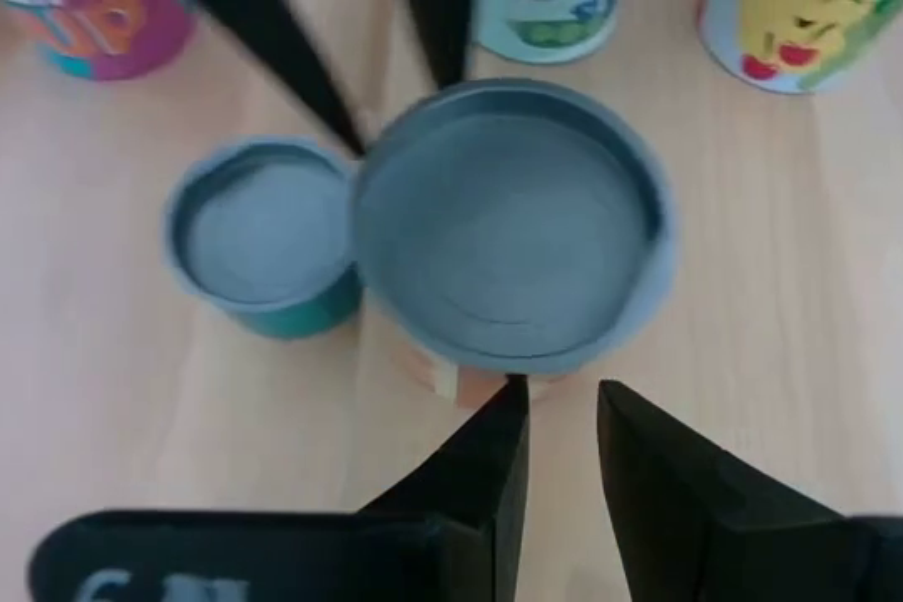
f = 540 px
If a vertical line swept across the image from right to left, which would it hit last: the pink can at x=106, y=39 or the shorter teal can at x=258, y=241? Answer: the pink can
Suppose someone exchanges the positions of the shorter teal can at x=258, y=241 and the pink can at x=106, y=39; where would the shorter teal can at x=258, y=241 sit relative to the pink can at x=106, y=39 in the photo, right or left? Answer: left
